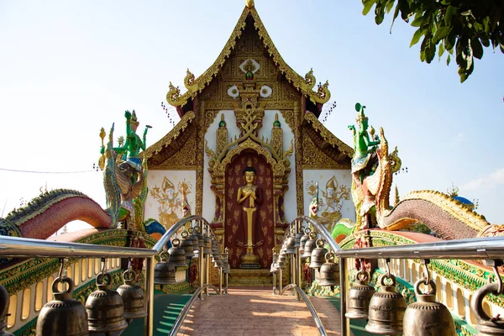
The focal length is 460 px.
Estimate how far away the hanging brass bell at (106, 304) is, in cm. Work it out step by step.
Endpoints: (102, 272), (110, 335)
Real size ≈ 29.8 cm
Size in pixels = √((110 − 102)² + (335 − 272)²) = 64 px
Distance from the camera = focal length × real size ÷ size in pixels = 460 × 29.8 ÷ 64 = 214.2 cm
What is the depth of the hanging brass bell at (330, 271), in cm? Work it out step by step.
Endpoints: (329, 251), (329, 286)
Real size ≈ 27.9 cm
Size in pixels = 286 − 251 = 35 px
Distance from the camera = focal length × real size ÷ size in pixels = 460 × 27.9 ÷ 35 = 366.7 cm
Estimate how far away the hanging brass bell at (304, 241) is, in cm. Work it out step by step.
Endpoints: (309, 229), (301, 256)
Real size ≈ 32.9 cm
Size in pixels = √((309 − 301)² + (256 − 229)²) = 28 px
Distance from the camera = focal length × real size ÷ size in pixels = 460 × 32.9 ÷ 28 = 540.5 cm
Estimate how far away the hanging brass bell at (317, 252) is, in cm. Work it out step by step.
Endpoints: (322, 239), (313, 268)
Real size ≈ 28.1 cm
Size in pixels = √((322 − 313)² + (268 − 239)²) = 30 px
Distance from the camera = focal length × real size ÷ size in pixels = 460 × 28.1 ÷ 30 = 430.9 cm
